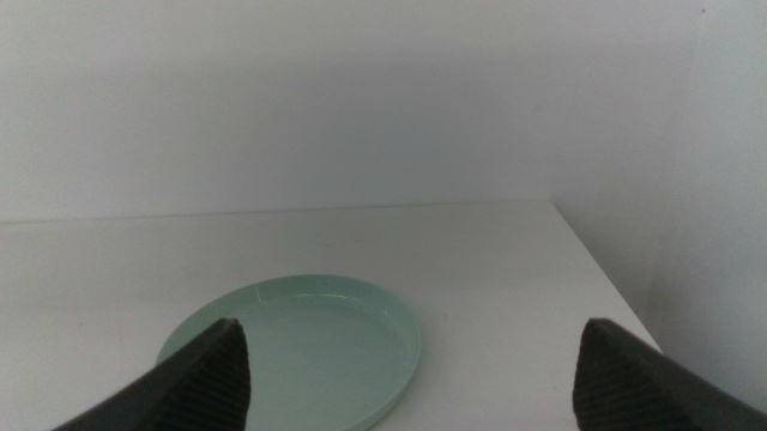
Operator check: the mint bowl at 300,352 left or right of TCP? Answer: left
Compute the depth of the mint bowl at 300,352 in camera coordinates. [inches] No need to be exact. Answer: 16
